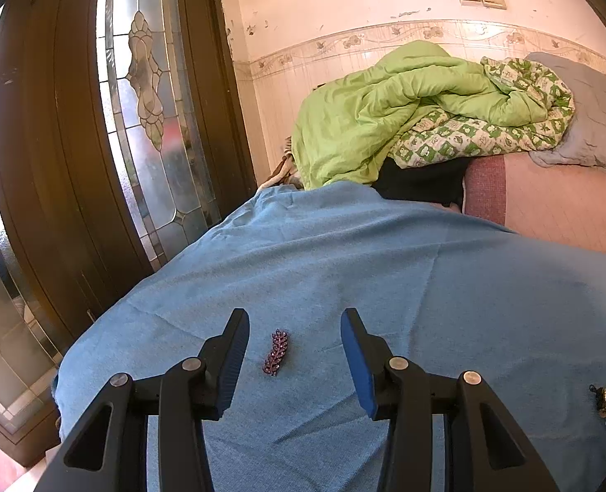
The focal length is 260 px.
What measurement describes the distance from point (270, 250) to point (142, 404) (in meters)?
0.37

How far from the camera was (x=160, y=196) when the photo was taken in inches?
30.13

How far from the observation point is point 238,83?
91.3cm

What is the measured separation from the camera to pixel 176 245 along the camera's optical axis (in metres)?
0.85

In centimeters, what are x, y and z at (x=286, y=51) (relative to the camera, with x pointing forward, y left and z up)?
(81.6, 6.0, 79.8)

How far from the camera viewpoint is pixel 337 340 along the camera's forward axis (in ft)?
0.87

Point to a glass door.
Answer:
(145, 96)

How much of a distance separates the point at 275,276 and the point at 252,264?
0.179 feet

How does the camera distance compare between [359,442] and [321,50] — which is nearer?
[359,442]

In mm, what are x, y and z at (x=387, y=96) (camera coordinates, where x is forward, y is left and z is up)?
(525, -212, 369)

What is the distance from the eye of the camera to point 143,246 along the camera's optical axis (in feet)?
2.39

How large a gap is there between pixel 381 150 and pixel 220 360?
0.65m

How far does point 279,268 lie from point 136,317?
241 millimetres

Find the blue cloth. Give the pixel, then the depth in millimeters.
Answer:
[421, 271], 358 millimeters

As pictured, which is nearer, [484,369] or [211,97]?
[484,369]

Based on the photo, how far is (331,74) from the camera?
0.79 meters

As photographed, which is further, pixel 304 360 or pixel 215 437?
pixel 304 360

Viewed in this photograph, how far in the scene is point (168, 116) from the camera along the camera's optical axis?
720 millimetres

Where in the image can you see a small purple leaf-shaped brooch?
[276, 352]

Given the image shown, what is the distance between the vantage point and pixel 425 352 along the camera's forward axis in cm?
23.2

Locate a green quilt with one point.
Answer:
(401,110)
